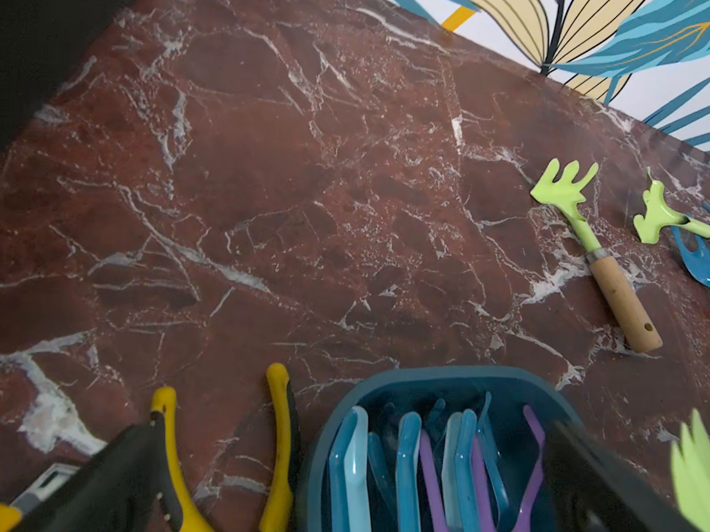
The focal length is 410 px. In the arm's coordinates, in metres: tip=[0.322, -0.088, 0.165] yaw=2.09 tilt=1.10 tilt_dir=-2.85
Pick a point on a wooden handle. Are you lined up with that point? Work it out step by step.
Wooden handle: at (627, 309)
Where the gripper would land, going straight down: (230, 473)
Offset right in the picture ≈ 0.318 m
Offset up in the picture ≈ 0.117 m
Picture right, in the arm's axes = (cos(yaw), sin(yaw)) = (cos(2.09), sin(2.09)) = (-0.496, 0.868)
Picture up, in the arm's axes = (-sin(yaw), cos(yaw)) = (-0.868, -0.496)
Move = offset right × picture right + offset up × picture up = 0.318 × (-0.496, 0.868) + 0.117 × (-0.868, -0.496) = (-0.259, 0.218) m
Goal = tip + move = (0.322, -0.088) + (-0.259, 0.218) = (0.063, 0.130) m
Distance to move = √((-0.259)² + 0.218²) = 0.339 m
Lined up (within 0.02 m)? 0.339 ≥ 0.02, so no
